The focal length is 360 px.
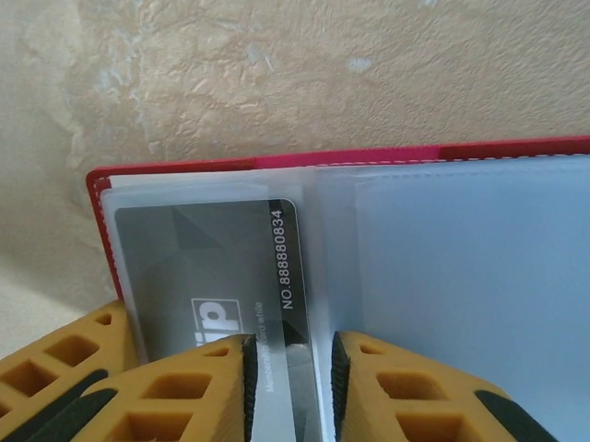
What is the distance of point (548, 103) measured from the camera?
0.237ft

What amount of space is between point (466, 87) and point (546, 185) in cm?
2.6

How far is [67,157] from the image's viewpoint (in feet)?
0.390

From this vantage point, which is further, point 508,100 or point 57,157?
point 57,157

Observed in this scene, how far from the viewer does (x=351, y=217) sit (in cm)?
8.6

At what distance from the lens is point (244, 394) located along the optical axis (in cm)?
8.1

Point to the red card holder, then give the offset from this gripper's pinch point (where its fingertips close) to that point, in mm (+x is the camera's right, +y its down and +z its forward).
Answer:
(183,166), offset (-31, -49, 8)

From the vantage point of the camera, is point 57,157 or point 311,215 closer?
point 311,215

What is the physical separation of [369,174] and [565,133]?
40 millimetres

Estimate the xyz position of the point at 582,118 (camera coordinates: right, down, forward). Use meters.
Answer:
(0.057, -0.020, 0.071)

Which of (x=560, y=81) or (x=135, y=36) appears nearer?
(x=560, y=81)

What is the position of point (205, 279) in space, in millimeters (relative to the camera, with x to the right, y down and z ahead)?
(-24, 17, 100)

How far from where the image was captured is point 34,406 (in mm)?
75

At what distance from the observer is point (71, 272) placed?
0.435 feet

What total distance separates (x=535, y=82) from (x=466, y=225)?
32mm

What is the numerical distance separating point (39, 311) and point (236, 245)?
10.6 centimetres

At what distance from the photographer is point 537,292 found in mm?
80

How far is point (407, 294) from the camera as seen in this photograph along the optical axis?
8.8cm

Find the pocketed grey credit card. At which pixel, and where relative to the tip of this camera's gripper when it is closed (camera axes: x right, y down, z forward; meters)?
[194, 268], offset (-0.028, -0.020, 0.006)
